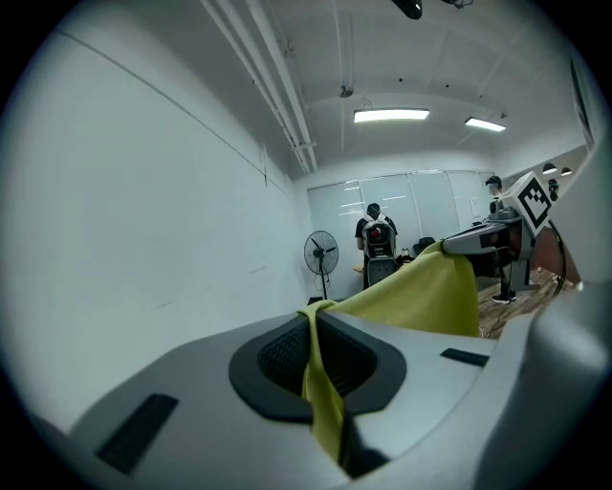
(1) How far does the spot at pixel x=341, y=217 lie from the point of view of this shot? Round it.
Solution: Estimated at 280cm.
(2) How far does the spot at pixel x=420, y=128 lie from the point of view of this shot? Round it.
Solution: Estimated at 239cm.
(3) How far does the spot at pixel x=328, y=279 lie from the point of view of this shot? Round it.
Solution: Estimated at 269cm.
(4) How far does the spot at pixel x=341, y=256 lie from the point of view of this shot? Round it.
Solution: Estimated at 279cm.
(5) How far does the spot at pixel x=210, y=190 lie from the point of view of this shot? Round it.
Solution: Estimated at 78cm.
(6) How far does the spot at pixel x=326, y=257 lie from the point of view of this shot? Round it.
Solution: Estimated at 252cm.
